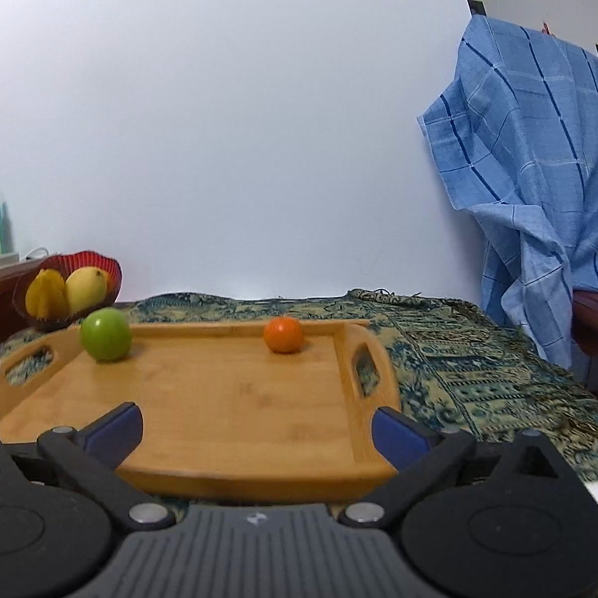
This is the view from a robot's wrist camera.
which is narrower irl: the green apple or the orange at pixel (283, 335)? The orange
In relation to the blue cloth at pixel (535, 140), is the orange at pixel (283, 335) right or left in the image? Left
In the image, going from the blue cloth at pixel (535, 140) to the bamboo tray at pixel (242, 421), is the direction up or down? Down
